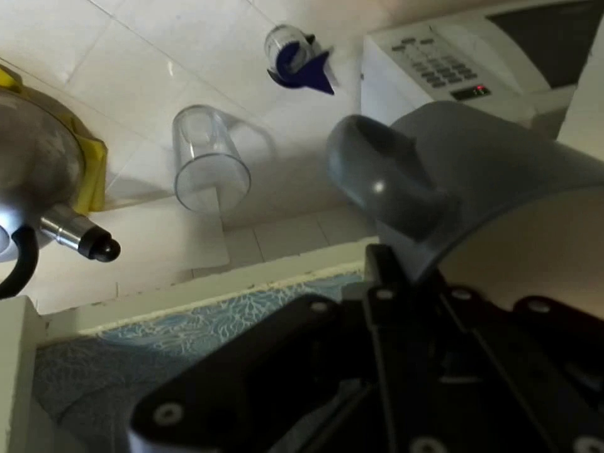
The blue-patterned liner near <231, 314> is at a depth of 32 cm.
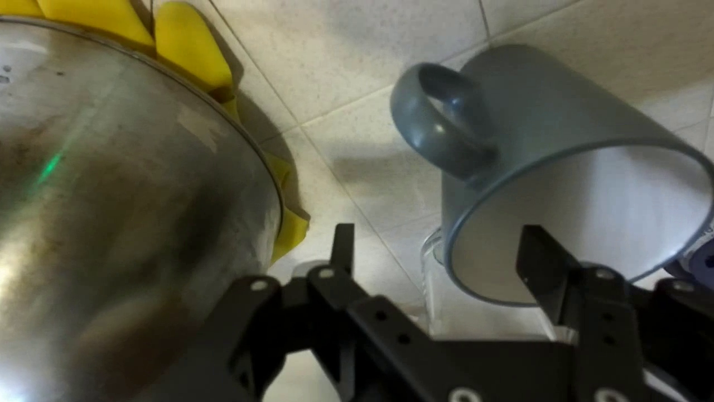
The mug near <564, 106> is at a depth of 14 cm.
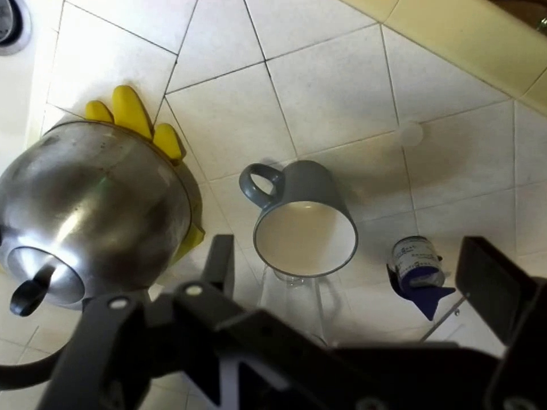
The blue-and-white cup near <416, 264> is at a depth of 48 cm.
